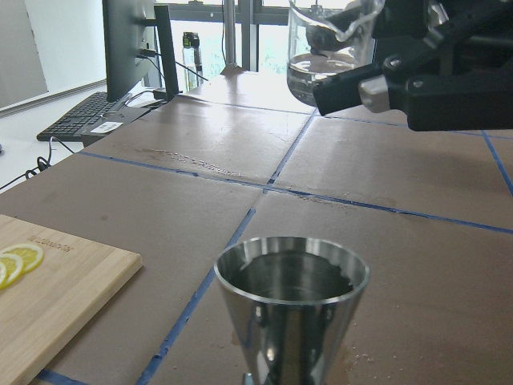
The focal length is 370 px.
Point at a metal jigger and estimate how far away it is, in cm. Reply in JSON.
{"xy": [292, 290], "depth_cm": 17.1}
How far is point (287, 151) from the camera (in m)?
0.766
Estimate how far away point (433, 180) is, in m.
0.662
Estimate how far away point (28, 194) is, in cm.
60.5
